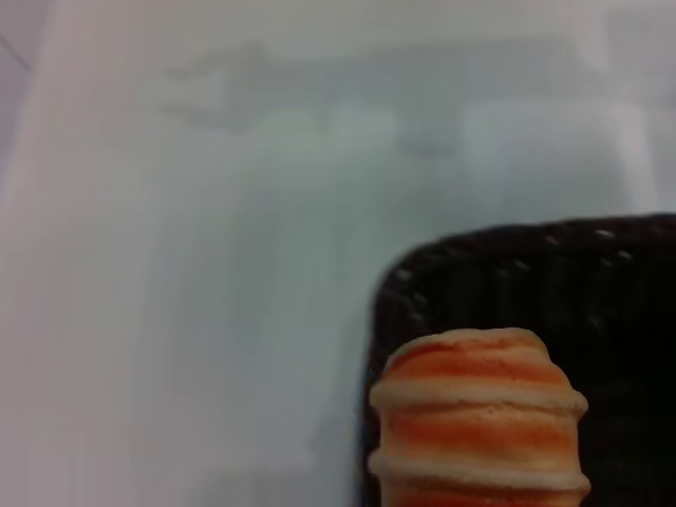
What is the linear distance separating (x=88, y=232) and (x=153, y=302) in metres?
0.082

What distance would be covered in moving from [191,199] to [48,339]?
13.8 centimetres

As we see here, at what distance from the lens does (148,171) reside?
486 mm

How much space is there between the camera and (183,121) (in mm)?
498

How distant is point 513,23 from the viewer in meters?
0.465

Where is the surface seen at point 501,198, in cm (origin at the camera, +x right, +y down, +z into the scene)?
(10.9, -3.7, 41.3)

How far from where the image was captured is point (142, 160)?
49.2 centimetres

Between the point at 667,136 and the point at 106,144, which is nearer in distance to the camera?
the point at 667,136

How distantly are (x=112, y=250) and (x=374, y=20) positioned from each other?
26.2 centimetres

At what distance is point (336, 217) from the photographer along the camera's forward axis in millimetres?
435

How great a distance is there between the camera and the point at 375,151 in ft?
1.471

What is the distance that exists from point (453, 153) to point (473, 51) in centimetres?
8.6

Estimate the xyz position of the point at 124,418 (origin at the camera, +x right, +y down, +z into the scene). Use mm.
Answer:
(-131, 104, 412)

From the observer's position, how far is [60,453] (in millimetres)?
412

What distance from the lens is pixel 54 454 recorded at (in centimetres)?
41.3

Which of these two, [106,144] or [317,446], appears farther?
[106,144]

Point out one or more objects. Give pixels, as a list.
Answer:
- bread (477, 424)
